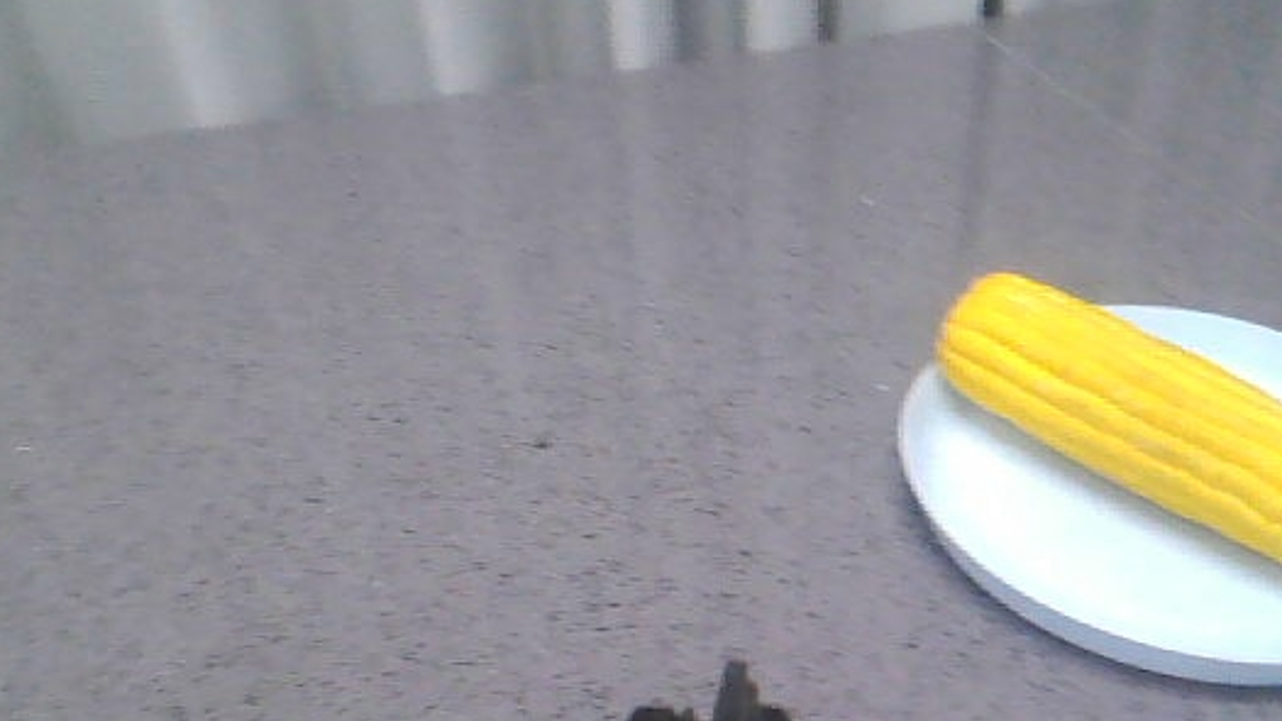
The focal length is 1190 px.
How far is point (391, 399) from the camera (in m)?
0.465
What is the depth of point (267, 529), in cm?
40.8
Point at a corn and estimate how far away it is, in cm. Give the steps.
Position in the image: (1139, 409)
Edge pixels: (1187, 517), (1255, 387)
Size in pixels = √((1255 - 1187)² + (517 - 387)²) = 147 px
Physical size ≈ 4.5 cm
Depth = focal length × physical size / size in pixels = 1190 × 4.5 / 147 = 36.4 cm
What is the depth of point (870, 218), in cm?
57.2
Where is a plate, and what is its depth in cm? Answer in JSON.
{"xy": [1144, 587], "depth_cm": 37.2}
